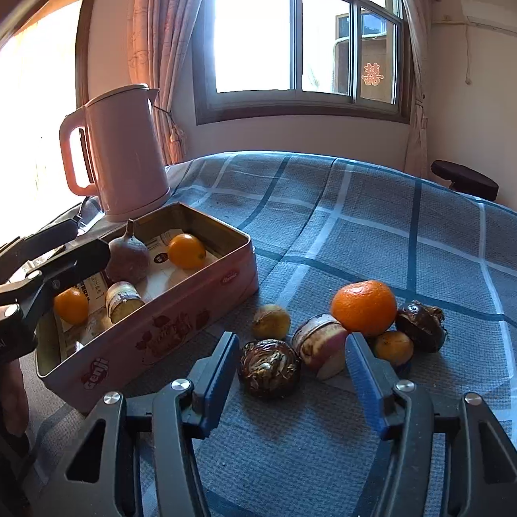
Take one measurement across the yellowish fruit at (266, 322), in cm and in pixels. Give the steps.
Physical size ≈ 2.6 cm
Endpoints: (252, 322), (290, 322)
Apparent size = 290 - 252 = 38 px
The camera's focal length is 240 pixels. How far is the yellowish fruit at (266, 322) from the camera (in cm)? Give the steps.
Distance from the camera = focal length * physical size / apparent size = 240 * 2.6 / 38 = 16.4 cm
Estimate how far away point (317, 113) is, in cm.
123.5
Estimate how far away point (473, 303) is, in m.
0.192
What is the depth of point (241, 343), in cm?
16.8
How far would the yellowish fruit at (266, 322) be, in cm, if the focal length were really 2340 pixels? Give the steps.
Distance from the camera = focal length * physical size / apparent size = 2340 * 2.6 / 38 = 160.1 cm
